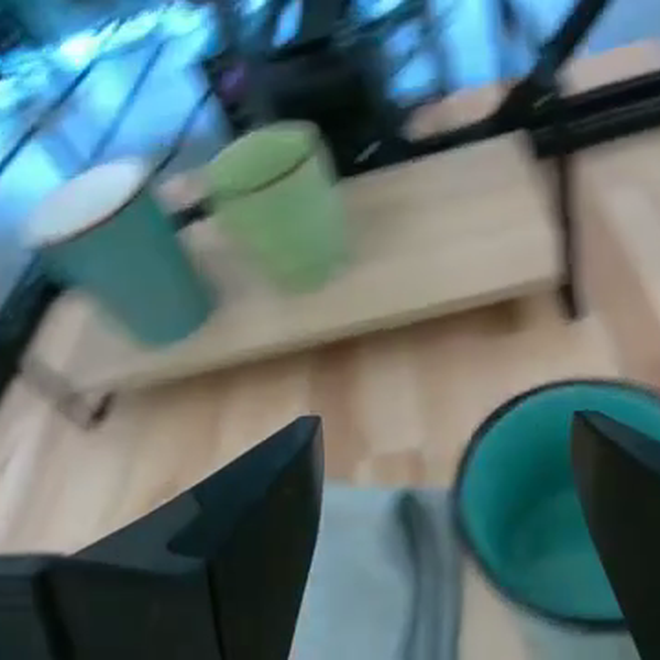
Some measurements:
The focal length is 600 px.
the teal-blue handled mug seen at x=523, y=532 offset above or below gripper aim (wrist camera): Down 15.4 centimetres.
gripper translation to the green mug seen at x=275, y=200: Left 8.6 centimetres, up 0.5 centimetres, forward 30.4 centimetres.
fingertip plane to the teal-blue handled mug seen at x=523, y=532: 16.9 centimetres.
